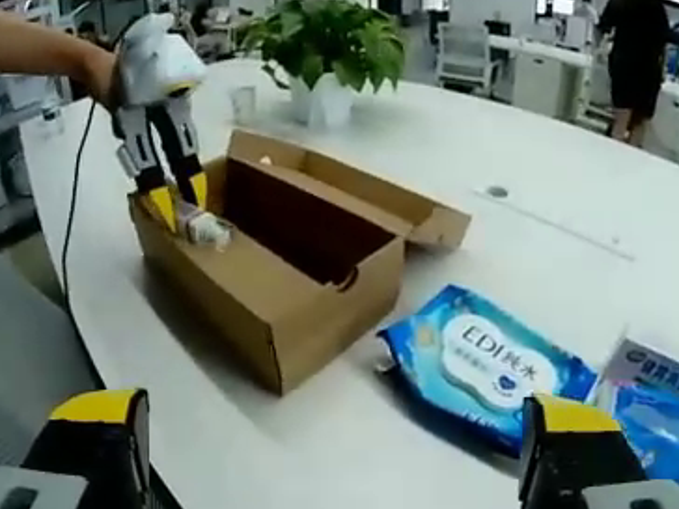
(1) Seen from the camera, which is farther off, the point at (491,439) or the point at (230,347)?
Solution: the point at (230,347)
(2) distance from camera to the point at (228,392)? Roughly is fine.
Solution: 32 cm
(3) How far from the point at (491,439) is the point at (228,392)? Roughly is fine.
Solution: 22 cm
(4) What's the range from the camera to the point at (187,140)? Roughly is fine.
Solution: 36 cm
